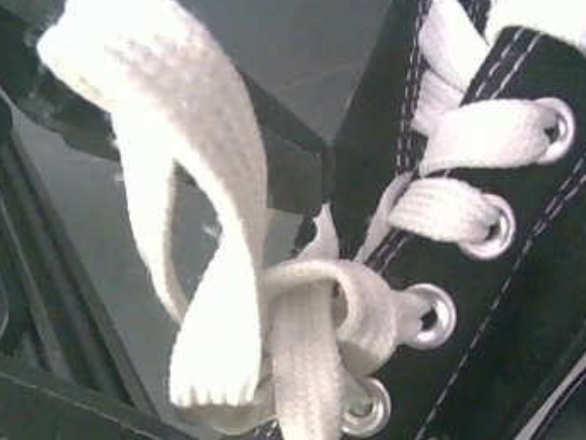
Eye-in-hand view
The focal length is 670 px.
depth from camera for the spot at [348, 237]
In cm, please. 14.3 cm
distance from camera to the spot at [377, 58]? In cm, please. 14.9 cm
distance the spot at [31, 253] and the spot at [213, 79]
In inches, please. 12.4 in
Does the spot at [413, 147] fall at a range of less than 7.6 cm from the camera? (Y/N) N
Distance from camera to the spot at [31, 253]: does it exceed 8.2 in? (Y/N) Y
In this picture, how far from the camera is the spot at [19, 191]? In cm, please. 38.9 cm
